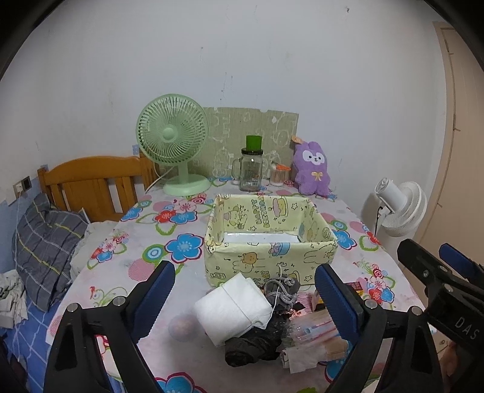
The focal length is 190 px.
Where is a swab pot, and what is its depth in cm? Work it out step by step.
Position in the image: (278, 174)
Edge pixels: (269, 172), (287, 178)
Apparent size = sqrt((287 - 269)**2 + (178 - 172)**2) = 19 px
True size ~ 6.8 cm
Depth = focal length * true size / apparent size = 190 * 6.8 / 19 = 68.0 cm
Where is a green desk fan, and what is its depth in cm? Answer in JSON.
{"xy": [172, 142], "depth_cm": 45.9}
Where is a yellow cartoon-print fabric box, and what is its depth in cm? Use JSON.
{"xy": [268, 256], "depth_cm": 24.8}
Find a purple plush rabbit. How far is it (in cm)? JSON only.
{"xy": [311, 169], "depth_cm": 62.0}
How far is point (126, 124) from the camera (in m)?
0.61
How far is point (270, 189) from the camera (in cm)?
65.8
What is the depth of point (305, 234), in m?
0.36
